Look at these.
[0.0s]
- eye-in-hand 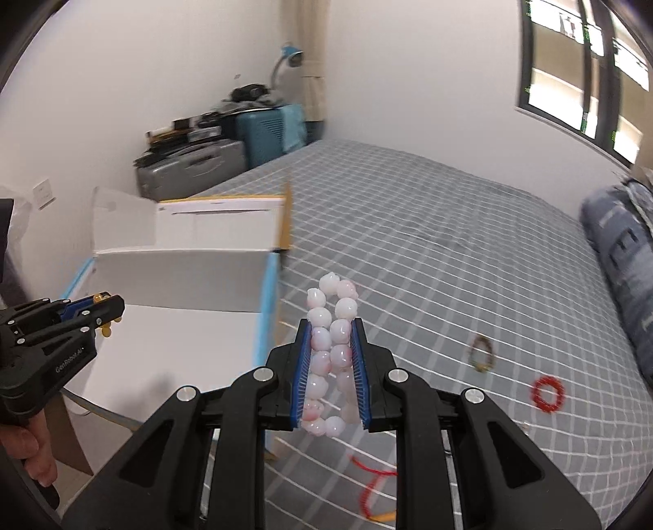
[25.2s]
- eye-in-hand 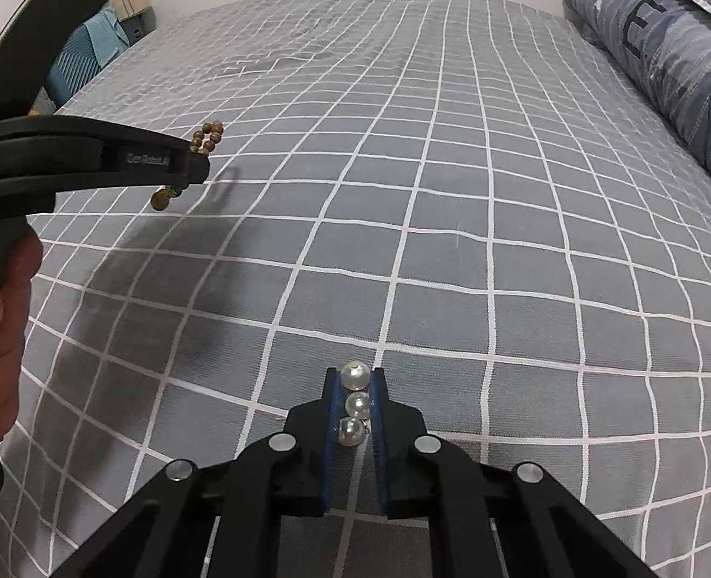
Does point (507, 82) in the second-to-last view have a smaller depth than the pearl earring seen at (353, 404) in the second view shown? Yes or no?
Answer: no
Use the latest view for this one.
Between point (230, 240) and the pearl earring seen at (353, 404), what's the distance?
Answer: 0.125 m
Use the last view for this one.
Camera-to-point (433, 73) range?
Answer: 0.372 m
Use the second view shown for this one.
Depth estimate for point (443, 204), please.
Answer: 0.196 m
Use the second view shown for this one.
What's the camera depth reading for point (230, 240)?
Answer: 0.187 m
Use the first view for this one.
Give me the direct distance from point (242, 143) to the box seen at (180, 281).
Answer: 0.828 m
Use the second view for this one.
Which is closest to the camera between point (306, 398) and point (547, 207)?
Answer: point (306, 398)
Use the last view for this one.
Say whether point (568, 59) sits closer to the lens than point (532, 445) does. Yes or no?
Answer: no
